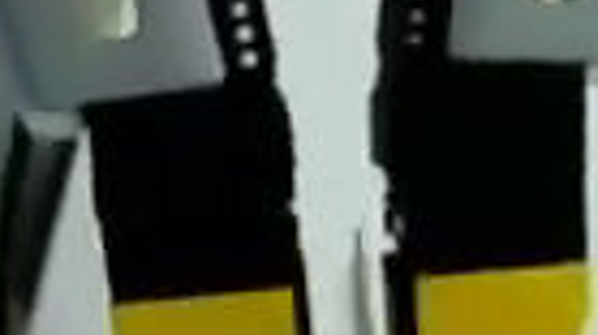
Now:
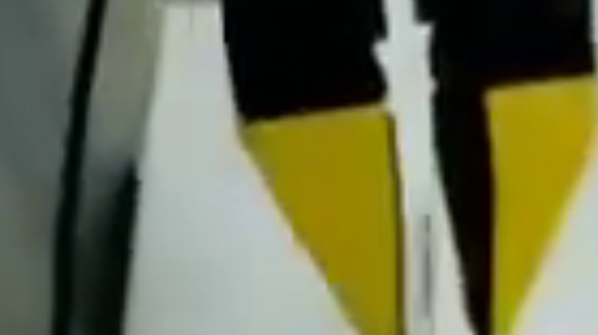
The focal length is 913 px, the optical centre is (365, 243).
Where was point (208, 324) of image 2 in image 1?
hidden
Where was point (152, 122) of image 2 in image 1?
hidden
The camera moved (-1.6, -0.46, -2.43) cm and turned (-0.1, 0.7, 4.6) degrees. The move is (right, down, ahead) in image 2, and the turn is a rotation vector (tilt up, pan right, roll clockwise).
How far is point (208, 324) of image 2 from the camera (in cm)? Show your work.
In image 1: hidden, so can't triangulate
Depth ~ 26.2 cm
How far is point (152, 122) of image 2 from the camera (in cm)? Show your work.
In image 1: hidden, so can't triangulate
Depth ~ 31.0 cm
